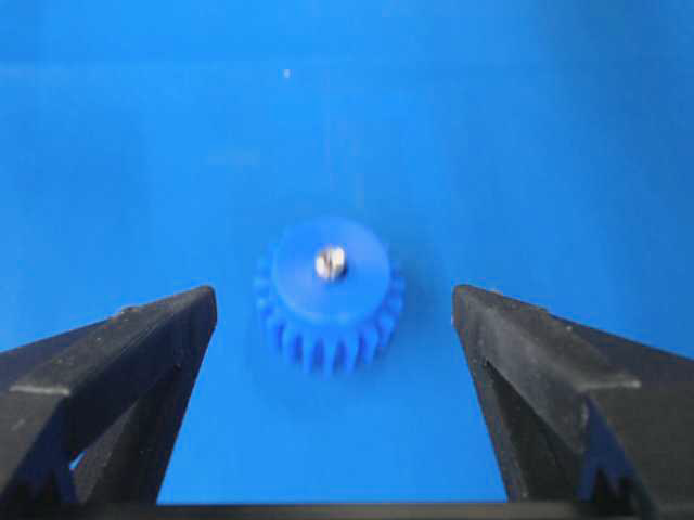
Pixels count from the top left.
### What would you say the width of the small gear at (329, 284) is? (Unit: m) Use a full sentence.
The small gear at (329, 284) is approximately 0.064 m in width.

